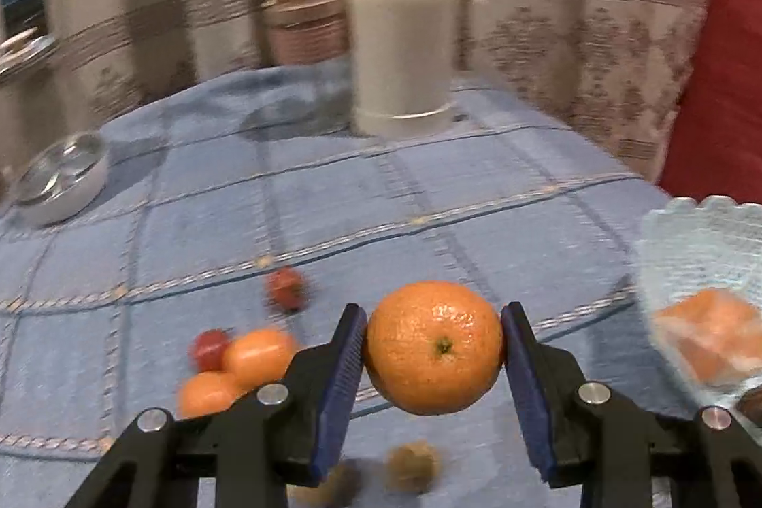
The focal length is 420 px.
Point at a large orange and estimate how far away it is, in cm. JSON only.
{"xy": [431, 336], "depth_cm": 10.3}
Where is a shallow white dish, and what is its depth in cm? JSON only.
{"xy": [715, 241], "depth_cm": 27.2}
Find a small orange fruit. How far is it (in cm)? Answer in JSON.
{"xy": [208, 392], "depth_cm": 17.0}
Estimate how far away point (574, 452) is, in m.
0.063
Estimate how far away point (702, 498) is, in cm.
4.7
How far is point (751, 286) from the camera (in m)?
0.256
